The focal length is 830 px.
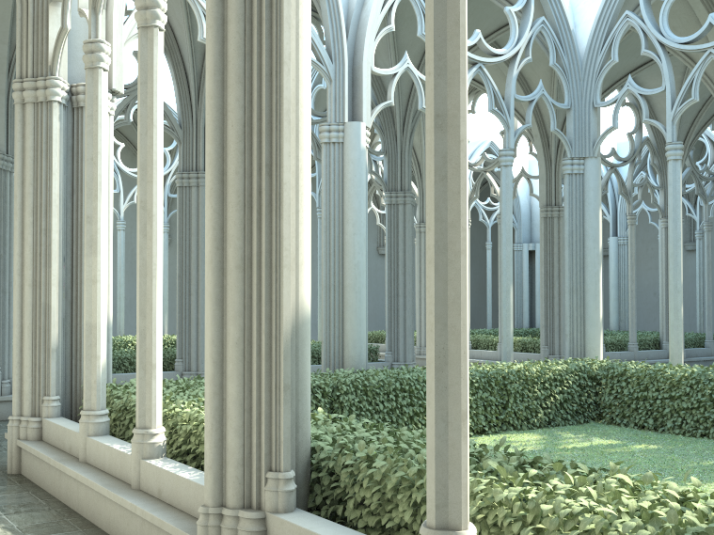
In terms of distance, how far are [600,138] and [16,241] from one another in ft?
29.2

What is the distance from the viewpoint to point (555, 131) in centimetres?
1321

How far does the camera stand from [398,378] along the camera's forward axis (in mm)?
10009

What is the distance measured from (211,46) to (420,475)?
104 inches

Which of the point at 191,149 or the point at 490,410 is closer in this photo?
the point at 490,410

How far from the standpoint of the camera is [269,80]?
15.4 ft

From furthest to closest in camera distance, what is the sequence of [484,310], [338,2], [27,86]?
[484,310] > [338,2] > [27,86]

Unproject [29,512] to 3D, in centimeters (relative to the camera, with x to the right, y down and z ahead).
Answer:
(-271, 204, 673)

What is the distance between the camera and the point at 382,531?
14.9ft

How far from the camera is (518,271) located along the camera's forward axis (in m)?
31.3

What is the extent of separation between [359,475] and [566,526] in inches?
54.3

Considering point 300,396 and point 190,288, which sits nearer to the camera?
point 300,396

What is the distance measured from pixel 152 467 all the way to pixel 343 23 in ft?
22.3

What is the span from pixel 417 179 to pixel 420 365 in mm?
5222

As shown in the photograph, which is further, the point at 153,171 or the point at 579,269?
the point at 579,269

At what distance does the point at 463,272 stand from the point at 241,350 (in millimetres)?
1661

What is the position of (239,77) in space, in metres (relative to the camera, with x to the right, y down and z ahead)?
(-0.66, -1.07, 4.70)

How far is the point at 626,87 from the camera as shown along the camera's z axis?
12.9 meters

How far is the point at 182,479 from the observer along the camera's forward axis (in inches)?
214

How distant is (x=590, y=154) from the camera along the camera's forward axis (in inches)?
526

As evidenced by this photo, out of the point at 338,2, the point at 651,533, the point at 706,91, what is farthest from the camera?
the point at 706,91

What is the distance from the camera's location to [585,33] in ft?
46.5

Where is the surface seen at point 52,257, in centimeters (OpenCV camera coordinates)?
(-310, -11, 834)
